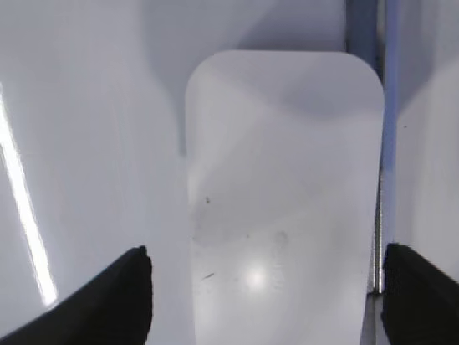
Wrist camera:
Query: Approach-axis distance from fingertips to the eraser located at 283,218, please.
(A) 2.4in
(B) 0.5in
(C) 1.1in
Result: C
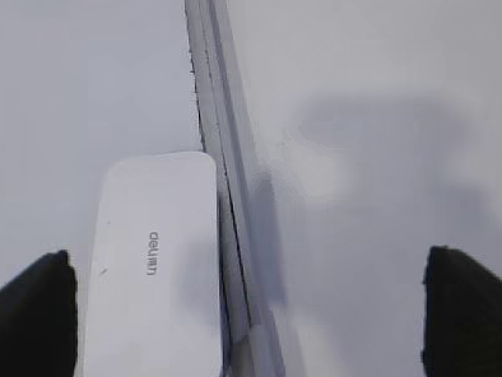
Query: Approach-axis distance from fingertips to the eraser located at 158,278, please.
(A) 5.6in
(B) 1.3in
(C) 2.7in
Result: A
